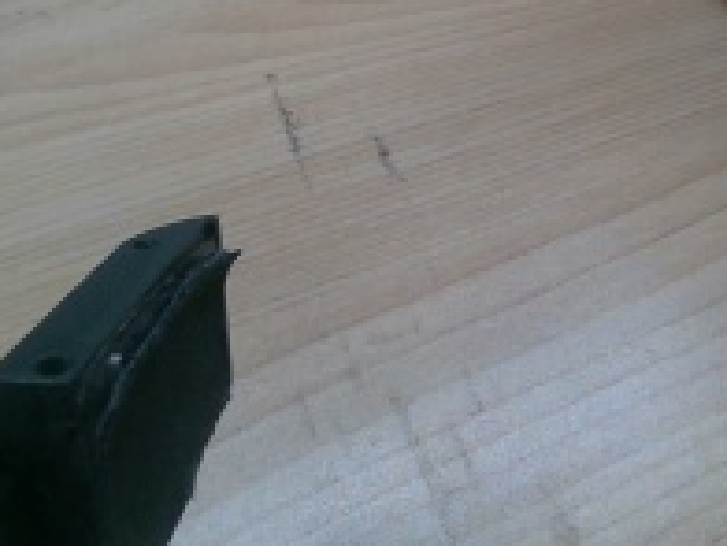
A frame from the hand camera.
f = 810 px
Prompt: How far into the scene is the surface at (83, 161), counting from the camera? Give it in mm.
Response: approx. 213 millimeters

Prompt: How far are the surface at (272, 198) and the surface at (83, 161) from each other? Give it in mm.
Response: approx. 52 millimeters

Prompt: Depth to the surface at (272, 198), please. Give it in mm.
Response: approx. 204 millimeters

